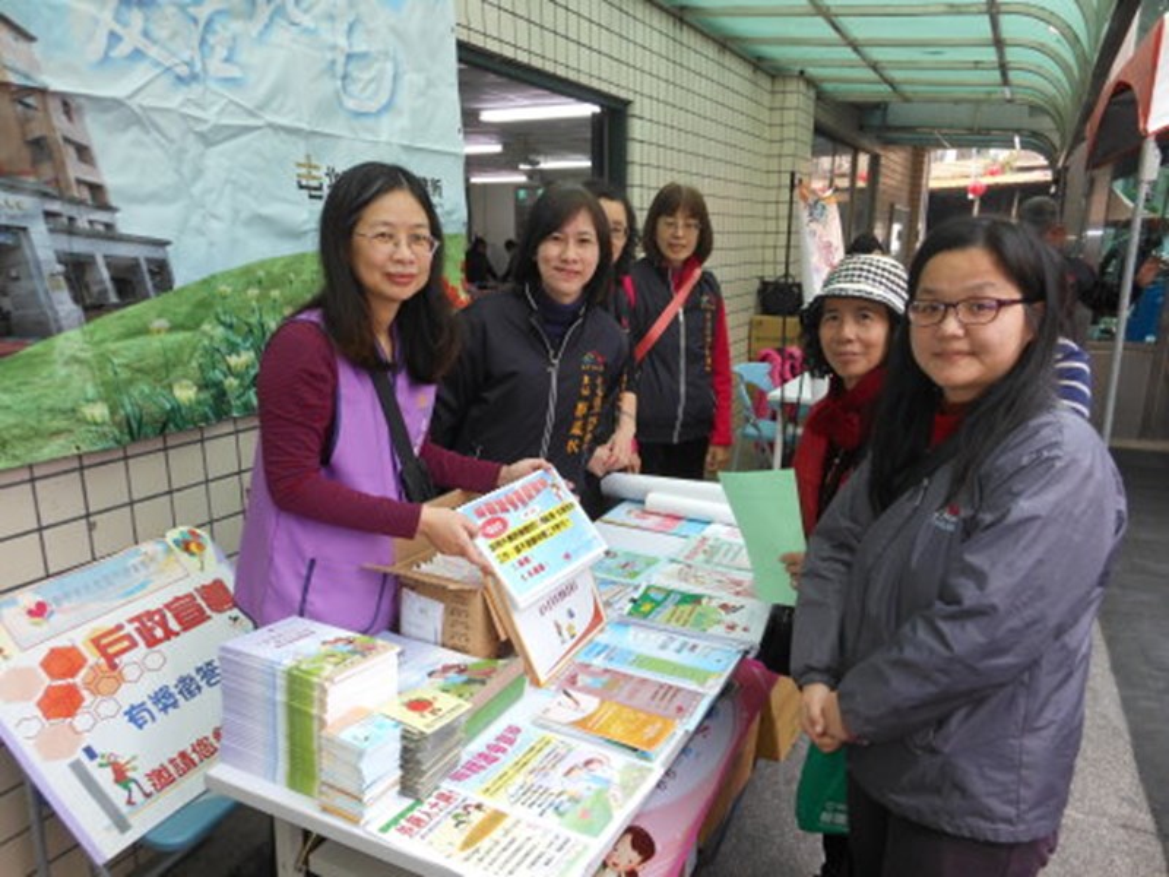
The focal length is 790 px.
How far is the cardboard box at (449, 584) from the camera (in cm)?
149.3
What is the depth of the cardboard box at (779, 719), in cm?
207.6
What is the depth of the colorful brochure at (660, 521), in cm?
242.6
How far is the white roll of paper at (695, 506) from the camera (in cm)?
244.1
